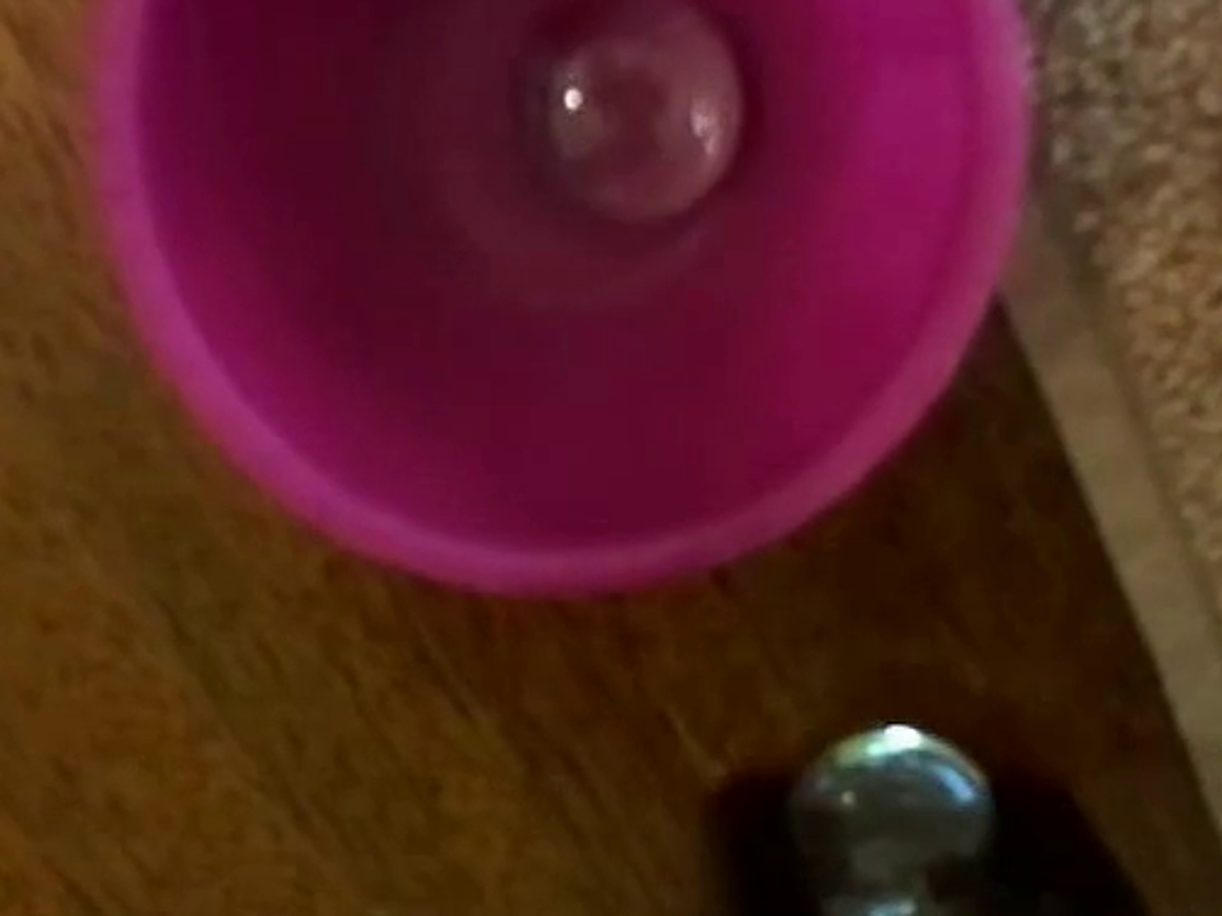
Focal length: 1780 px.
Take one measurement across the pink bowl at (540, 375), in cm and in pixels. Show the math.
Actual size ≈ 5.8 cm
Opposite edges: (100, 188), (1021, 188)
Apparent size = 1021 - 100 = 921 px
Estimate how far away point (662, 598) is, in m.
0.160
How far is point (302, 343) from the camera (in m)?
0.128
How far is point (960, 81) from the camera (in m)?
0.113
